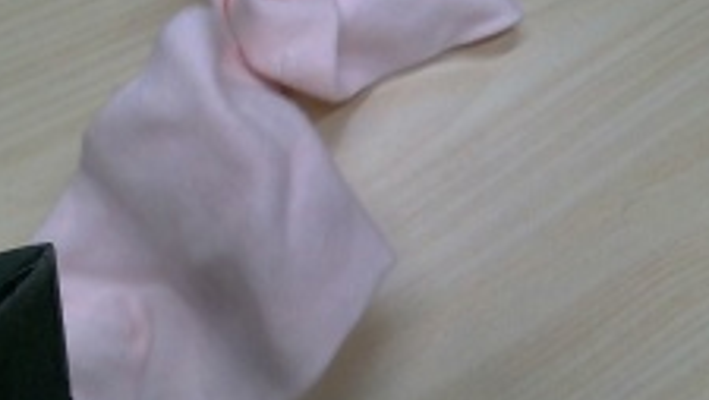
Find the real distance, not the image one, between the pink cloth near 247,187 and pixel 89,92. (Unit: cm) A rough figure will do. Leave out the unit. 9
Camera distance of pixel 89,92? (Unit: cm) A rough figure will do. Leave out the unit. 21
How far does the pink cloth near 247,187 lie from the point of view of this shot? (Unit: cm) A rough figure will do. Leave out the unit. 15
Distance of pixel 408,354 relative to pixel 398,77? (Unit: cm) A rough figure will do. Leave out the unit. 9
